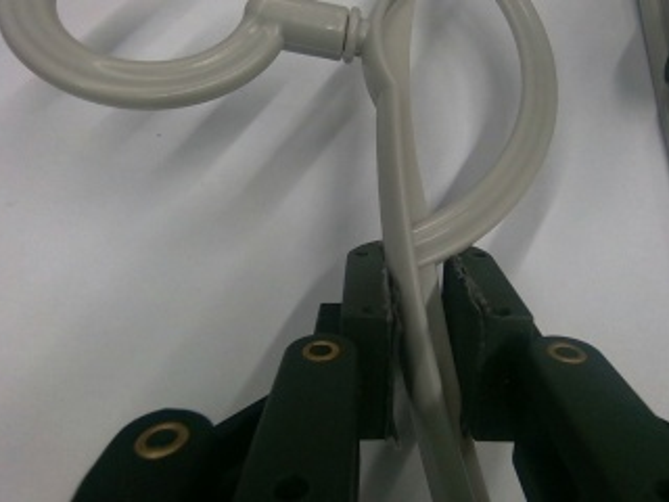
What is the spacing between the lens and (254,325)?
122mm

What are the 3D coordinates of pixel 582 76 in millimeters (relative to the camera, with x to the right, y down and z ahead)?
(84, -59, 146)

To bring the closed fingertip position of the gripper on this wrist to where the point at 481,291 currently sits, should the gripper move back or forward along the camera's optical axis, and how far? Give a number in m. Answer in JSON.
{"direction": "back", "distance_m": 0.034}

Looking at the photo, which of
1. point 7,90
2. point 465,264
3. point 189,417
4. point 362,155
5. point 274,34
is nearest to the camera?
point 189,417

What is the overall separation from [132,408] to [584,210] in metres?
0.13

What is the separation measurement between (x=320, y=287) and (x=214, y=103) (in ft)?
0.25

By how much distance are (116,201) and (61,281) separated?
0.088ft

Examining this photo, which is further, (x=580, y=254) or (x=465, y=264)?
(x=580, y=254)

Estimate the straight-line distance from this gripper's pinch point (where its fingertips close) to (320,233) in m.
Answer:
0.03

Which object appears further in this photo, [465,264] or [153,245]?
[153,245]

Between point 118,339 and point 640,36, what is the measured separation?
19.5 centimetres

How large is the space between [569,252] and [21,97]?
182mm

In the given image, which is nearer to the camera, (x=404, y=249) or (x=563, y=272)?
(x=404, y=249)

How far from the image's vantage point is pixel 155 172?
0.474 ft

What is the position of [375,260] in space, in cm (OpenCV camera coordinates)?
(0.9, 0.2, 9.3)

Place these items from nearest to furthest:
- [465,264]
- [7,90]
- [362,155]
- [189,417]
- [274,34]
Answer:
[189,417] → [465,264] → [274,34] → [362,155] → [7,90]

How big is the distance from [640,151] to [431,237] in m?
0.09

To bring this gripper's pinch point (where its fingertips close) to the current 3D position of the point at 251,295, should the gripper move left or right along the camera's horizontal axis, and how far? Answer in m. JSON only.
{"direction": "left", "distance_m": 0.042}

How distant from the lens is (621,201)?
0.13 meters

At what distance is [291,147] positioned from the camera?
144 millimetres

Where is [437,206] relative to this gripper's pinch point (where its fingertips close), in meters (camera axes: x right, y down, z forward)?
(0.010, -0.021, 0.019)

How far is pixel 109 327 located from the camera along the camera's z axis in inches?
4.93

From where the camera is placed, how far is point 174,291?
128 mm

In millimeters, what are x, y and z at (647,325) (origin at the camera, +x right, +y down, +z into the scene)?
(82, 20, 111)

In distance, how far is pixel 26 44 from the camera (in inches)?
3.91

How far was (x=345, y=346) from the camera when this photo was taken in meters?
0.07

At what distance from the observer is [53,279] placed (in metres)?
0.13
